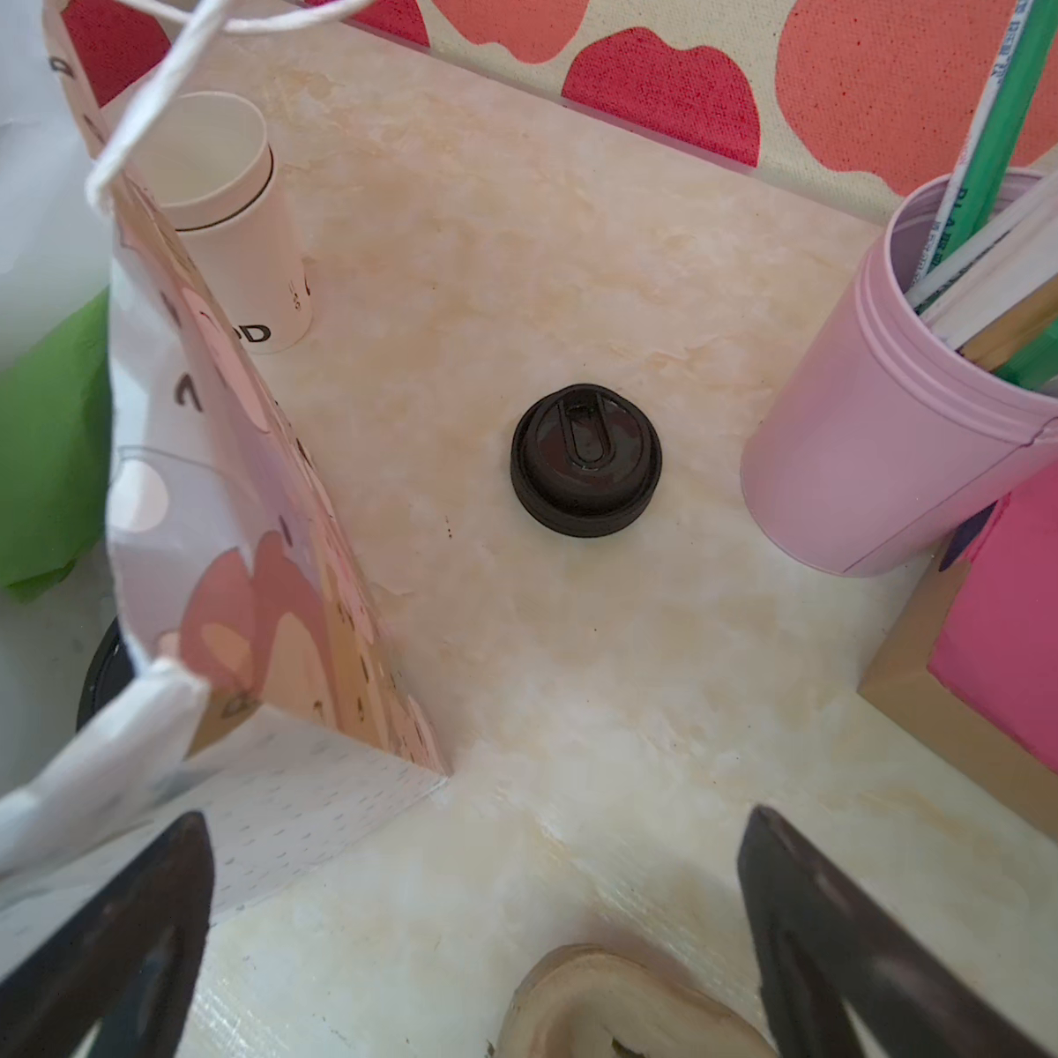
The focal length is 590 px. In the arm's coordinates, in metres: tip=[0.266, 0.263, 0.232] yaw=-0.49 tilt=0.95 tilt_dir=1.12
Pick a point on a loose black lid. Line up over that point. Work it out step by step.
Loose black lid: pixel (584, 458)
Spot straight below the gripper: (500, 844)
Gap right in the image ≈ 0.053 m
Gap up in the image ≈ 0.186 m
Image right, in the arm's axes = (cos(yaw), sin(yaw)) = (cos(-0.49), sin(-0.49)) = (0.882, -0.471)
Image up, in the arm's axes = (-sin(yaw), cos(yaw)) = (0.471, 0.882)
Move = gap right · image right + gap up · image up = 0.053 · (0.882, -0.471) + 0.186 · (0.471, 0.882) = (0.134, 0.139) m
Goal = tip + move = (0.266, 0.263) + (0.134, 0.139) = (0.400, 0.402) m
Length of the move = √(0.134² + 0.139²) = 0.193 m
Lined up to begin with (within 0.02 m)? 0.193 ≥ 0.02, so no
